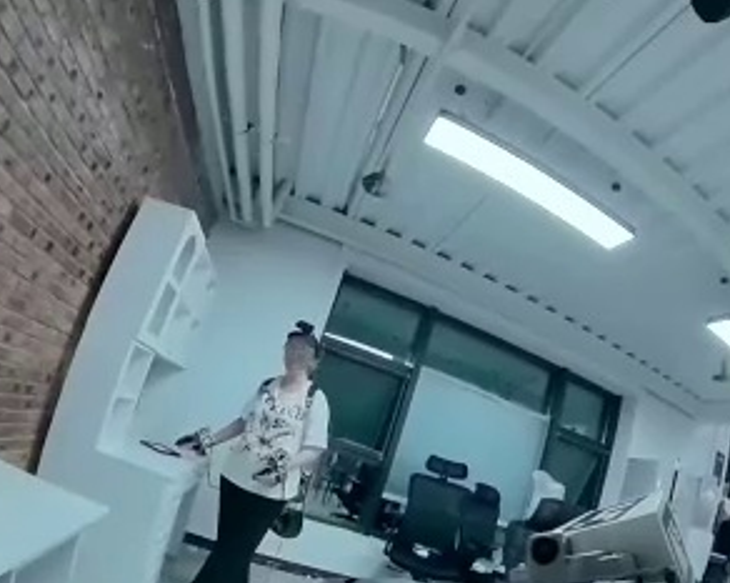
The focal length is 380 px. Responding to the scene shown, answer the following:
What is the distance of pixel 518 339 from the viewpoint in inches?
141.25

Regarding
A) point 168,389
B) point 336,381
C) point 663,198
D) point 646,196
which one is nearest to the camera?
point 663,198

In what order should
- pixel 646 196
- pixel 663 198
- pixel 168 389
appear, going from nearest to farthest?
pixel 663 198 < pixel 646 196 < pixel 168 389

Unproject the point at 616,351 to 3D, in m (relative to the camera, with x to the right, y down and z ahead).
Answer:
(2.739, 0.528, 3.671)

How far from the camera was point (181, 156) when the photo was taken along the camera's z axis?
2.075 metres

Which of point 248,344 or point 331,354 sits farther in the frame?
point 331,354

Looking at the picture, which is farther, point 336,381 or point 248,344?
point 336,381

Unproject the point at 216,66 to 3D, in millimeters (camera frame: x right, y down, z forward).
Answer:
(-684, -1107, 1703)

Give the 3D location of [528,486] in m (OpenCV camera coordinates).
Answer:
(1.682, 1.878, 3.252)

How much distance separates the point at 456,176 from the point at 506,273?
1.196 m

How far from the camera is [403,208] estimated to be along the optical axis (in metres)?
2.985

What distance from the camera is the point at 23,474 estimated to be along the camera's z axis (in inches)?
29.03

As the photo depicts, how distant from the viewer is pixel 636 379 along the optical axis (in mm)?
3658

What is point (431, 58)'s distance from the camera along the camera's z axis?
5.309 ft

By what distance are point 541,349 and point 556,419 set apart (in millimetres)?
779

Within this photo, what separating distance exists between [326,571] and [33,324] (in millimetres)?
2641

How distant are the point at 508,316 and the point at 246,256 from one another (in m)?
2.361

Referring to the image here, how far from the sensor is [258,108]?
189.1 centimetres

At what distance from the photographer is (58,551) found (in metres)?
0.665

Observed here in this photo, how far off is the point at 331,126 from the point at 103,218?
4.964 ft

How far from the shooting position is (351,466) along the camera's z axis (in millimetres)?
2963

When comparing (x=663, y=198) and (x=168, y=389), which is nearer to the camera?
(x=663, y=198)

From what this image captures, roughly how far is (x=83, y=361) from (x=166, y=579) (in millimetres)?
1340
